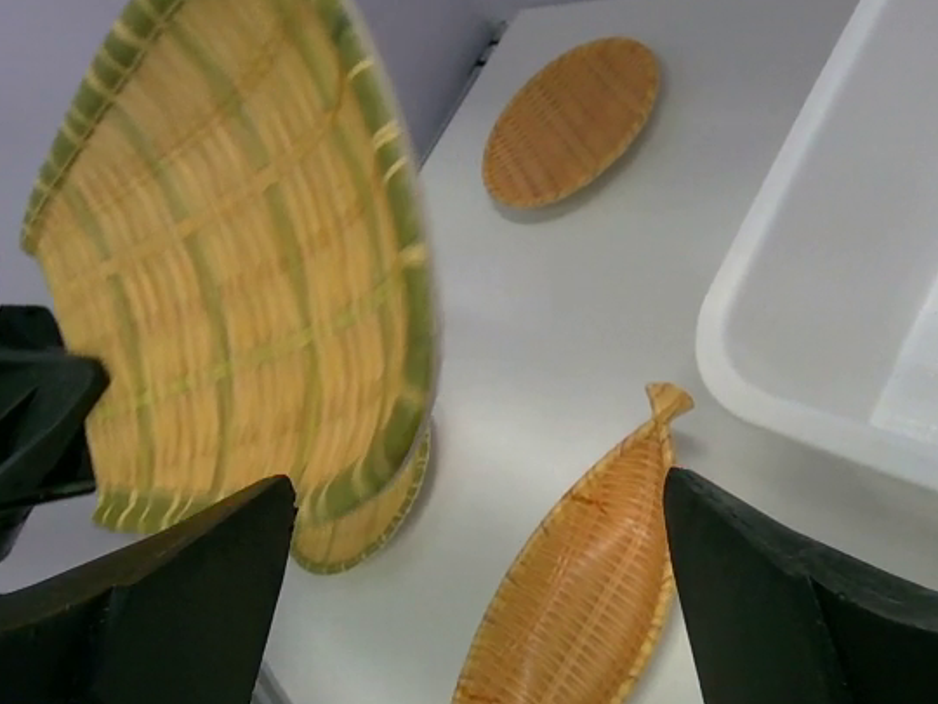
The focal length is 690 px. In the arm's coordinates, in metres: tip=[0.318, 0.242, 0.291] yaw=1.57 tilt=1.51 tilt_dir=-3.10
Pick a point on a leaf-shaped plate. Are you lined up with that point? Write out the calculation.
Leaf-shaped plate: at (577, 623)
Going straight down, the gripper lands at: (816, 696)
Offset right in the picture: about -0.120 m
Offset up in the picture: about 0.056 m
Picture right, in the arm's axes = (cos(yaw), sin(yaw)) = (cos(1.57), sin(1.57)) = (0.001, 1.000)
Picture up, in the arm's axes = (-sin(yaw), cos(yaw)) = (-1.000, 0.001)
Move = offset right * picture right + offset up * picture up = -0.120 * (0.001, 1.000) + 0.056 * (-1.000, 0.001) = (-0.056, -0.120) m
New position = tip + move = (0.318, 0.242) + (-0.056, -0.120) = (0.262, 0.122) m
Distance to move = sqrt((-0.056)^2 + (-0.120)^2) = 0.132 m
Lined up (within 0.02 m)? 0.132 >= 0.02, so no
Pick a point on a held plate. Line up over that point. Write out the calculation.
Held plate: at (240, 239)
Going straight down, the gripper lands at: (816, 696)
Offset right in the picture: about -0.077 m
Offset up in the picture: about 0.105 m
Picture right, in the arm's axes = (cos(yaw), sin(yaw)) = (cos(1.57), sin(1.57)) = (0.001, 1.000)
Picture up, in the arm's axes = (-sin(yaw), cos(yaw)) = (-1.000, 0.001)
Move = offset right * picture right + offset up * picture up = -0.077 * (0.001, 1.000) + 0.105 * (-1.000, 0.001) = (-0.105, -0.077) m
New position = tip + move = (0.318, 0.242) + (-0.105, -0.077) = (0.213, 0.165) m
Distance to move = sqrt((-0.105)^2 + (-0.077)^2) = 0.130 m
Lined up before the move (within 0.02 m)? 0.130 >= 0.02, so no
